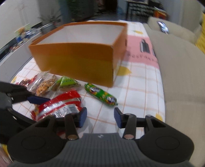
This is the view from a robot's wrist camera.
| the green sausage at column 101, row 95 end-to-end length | 0.09 metres |
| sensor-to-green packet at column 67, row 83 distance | 0.21 metres |
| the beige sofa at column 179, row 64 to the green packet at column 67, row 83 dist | 0.43 metres |
